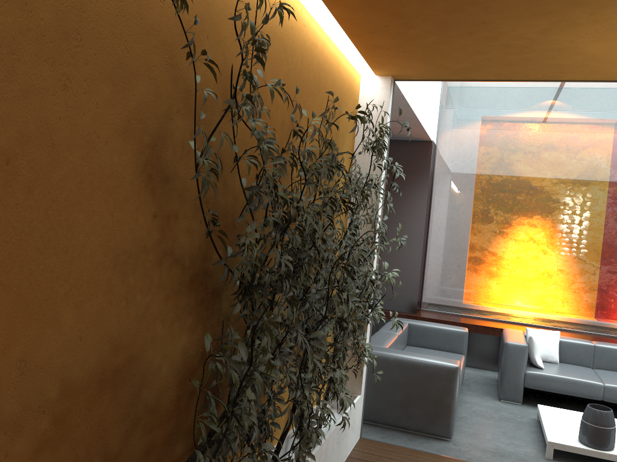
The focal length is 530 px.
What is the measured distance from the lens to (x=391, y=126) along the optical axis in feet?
21.3

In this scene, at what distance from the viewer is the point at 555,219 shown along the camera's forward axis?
724cm

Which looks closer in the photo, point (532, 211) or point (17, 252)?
point (17, 252)

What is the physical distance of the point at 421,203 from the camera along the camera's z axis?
7.34 meters

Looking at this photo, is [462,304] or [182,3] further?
[462,304]

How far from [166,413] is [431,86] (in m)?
5.62

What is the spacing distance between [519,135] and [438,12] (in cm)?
496

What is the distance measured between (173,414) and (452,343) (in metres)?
4.72

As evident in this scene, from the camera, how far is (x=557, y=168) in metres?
7.24

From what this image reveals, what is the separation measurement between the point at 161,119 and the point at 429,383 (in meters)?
3.59

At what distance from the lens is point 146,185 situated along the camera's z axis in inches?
71.3

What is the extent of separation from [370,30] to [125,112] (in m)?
2.10

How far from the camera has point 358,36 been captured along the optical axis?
11.3 ft

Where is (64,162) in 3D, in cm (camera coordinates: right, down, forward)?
(-67, -19, 146)

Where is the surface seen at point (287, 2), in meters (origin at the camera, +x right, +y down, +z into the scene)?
(-0.11, -1.20, 2.79)

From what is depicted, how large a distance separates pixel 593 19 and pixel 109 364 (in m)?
2.90

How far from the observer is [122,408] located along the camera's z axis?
5.91 feet

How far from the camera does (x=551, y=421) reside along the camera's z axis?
4883 mm

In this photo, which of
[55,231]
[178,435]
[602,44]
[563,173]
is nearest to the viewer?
[55,231]

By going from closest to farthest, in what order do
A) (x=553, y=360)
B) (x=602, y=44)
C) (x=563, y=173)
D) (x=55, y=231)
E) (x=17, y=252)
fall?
(x=17, y=252), (x=55, y=231), (x=602, y=44), (x=553, y=360), (x=563, y=173)

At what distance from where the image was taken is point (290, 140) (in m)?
3.03

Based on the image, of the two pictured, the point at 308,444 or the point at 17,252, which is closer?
the point at 17,252

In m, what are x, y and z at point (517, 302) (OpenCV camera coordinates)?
(2.89, 1.00, 7.39)
